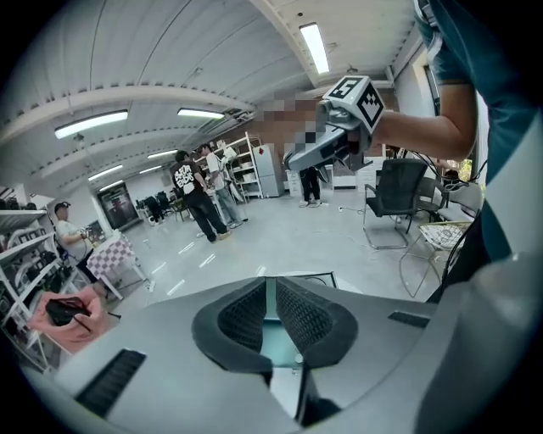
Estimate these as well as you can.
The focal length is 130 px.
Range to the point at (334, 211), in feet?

10.1 feet

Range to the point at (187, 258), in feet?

7.8 feet

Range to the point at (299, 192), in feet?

15.4 feet

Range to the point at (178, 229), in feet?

13.4 feet

